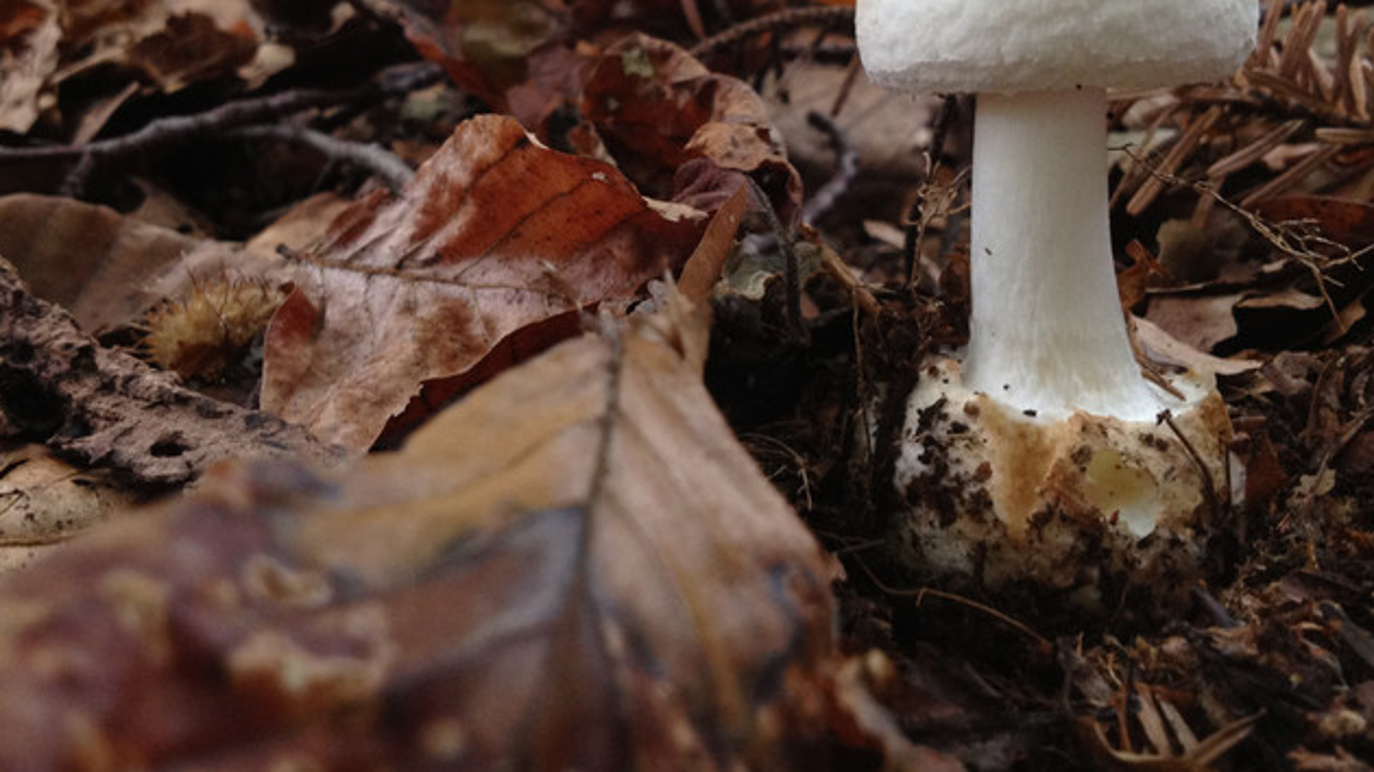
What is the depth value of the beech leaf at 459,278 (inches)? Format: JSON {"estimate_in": 7.8}
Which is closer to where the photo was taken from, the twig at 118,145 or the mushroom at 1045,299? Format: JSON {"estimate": "mushroom"}
